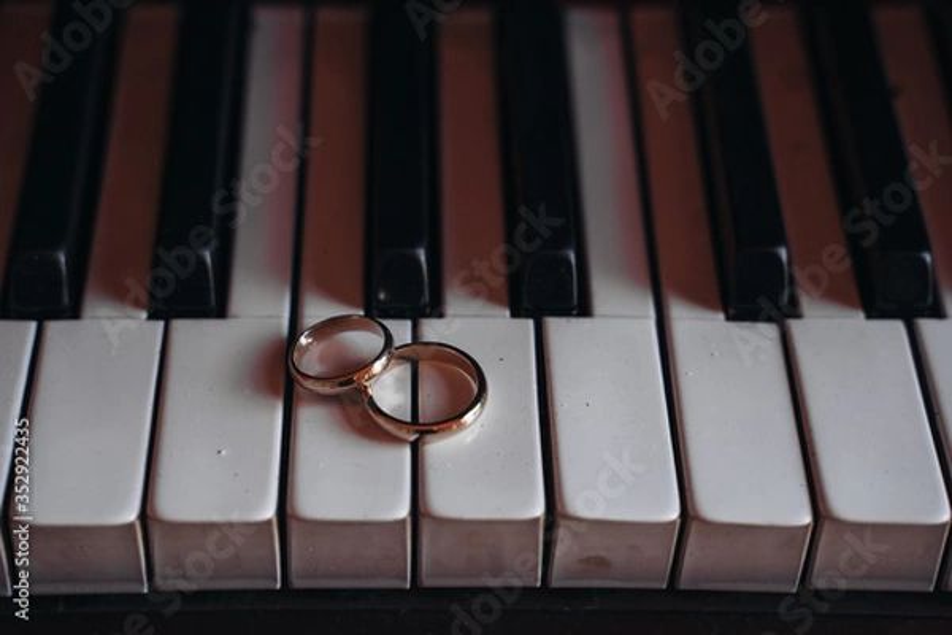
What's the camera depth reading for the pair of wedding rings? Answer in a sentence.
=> Measured from the camera, the pair of wedding rings is 32.9 centimeters away.
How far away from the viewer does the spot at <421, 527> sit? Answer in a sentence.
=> The z-distance from the camera to the spot at <421, 527> is 31.5 centimeters.
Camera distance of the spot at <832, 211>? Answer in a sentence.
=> Measured from the camera, the spot at <832, 211> is 36.4 centimeters away.
